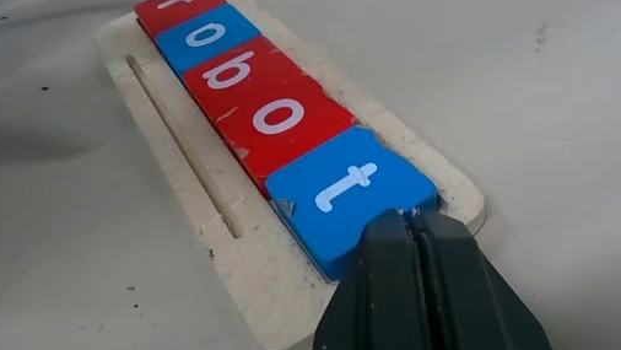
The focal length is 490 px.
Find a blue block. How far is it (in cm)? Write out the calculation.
Position in the image: (345, 182)
Edges: (296, 233), (399, 156)
Apparent size = √((399 - 296)² + (233 - 156)²) = 129 px
Physical size ≈ 3.1 cm
Depth = focal length · physical size / apparent size = 490 · 3.1 / 129 = 11.8 cm
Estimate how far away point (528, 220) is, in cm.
10.6
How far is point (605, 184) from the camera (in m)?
0.108
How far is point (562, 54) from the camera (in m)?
0.140
